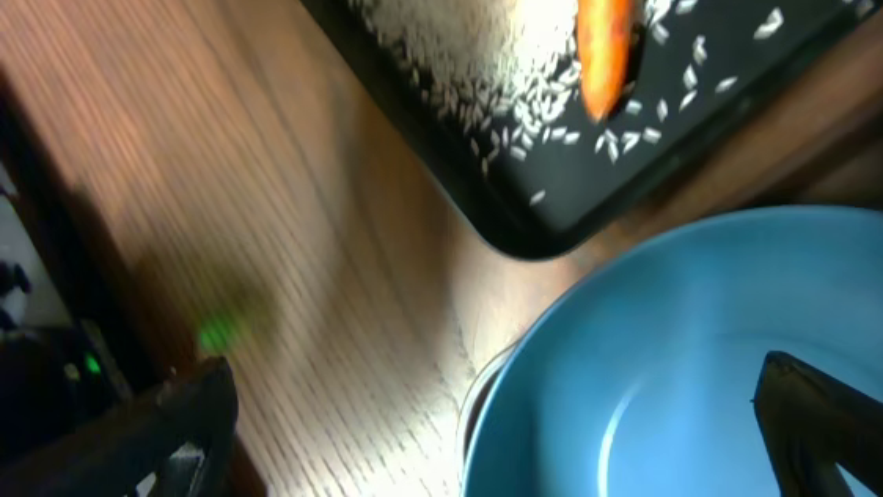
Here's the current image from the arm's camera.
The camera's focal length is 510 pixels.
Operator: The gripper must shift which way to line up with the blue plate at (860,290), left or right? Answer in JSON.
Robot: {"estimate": "right"}
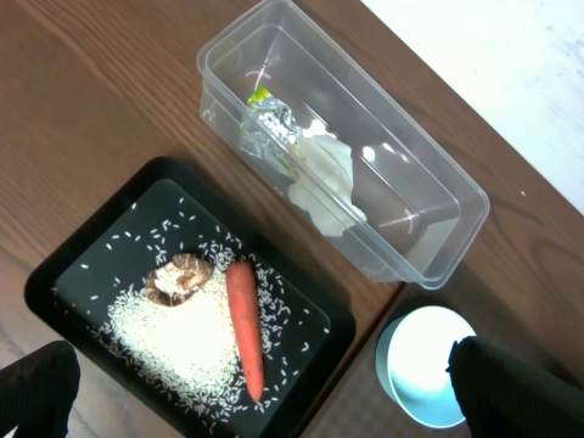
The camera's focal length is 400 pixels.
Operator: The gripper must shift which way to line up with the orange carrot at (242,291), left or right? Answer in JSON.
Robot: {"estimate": "left"}
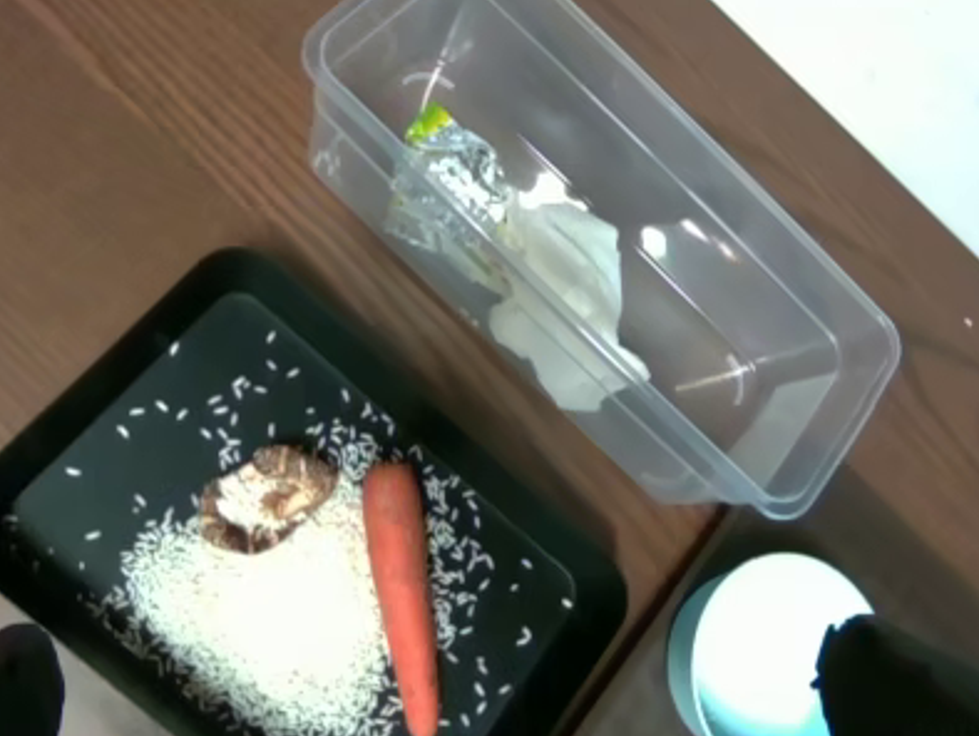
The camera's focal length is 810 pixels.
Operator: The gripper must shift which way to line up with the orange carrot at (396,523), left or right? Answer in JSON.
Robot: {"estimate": "left"}
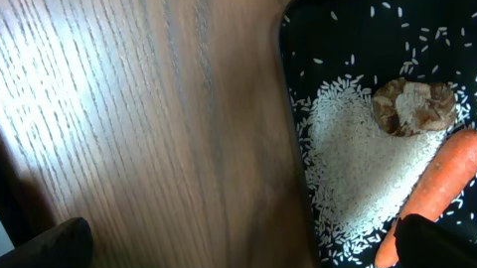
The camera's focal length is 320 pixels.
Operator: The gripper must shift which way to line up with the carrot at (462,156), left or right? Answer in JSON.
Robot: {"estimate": "right"}
